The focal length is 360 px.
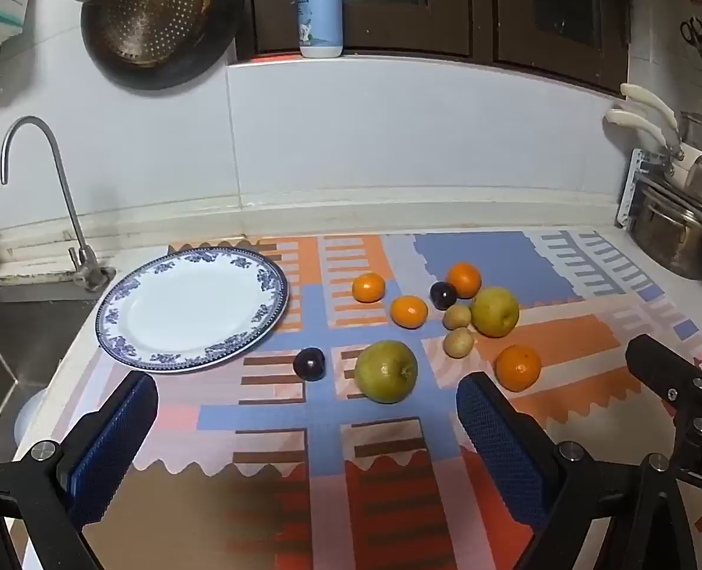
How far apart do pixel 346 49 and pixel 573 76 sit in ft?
1.41

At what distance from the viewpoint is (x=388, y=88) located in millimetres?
433

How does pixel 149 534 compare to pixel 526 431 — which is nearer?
pixel 526 431

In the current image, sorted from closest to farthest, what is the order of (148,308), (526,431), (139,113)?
(526,431)
(148,308)
(139,113)

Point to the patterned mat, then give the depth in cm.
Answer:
[371, 461], 23.5 cm

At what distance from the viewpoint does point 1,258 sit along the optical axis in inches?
17.33

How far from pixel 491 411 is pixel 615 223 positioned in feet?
2.41

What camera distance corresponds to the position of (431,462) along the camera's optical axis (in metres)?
0.23

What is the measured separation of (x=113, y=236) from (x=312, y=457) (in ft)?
1.50

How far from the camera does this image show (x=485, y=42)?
0.46m

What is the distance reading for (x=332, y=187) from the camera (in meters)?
0.50

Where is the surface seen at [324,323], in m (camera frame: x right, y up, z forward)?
(-0.025, -0.038, 0.358)

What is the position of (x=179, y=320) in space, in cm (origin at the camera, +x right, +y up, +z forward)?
(-17.8, -3.8, 34.9)

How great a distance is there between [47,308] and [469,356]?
1.758ft

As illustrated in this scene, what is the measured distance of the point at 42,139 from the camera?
37.0cm

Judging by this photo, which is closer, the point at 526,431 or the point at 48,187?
the point at 526,431

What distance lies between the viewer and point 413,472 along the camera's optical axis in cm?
22.8

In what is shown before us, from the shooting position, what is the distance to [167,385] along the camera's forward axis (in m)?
0.28
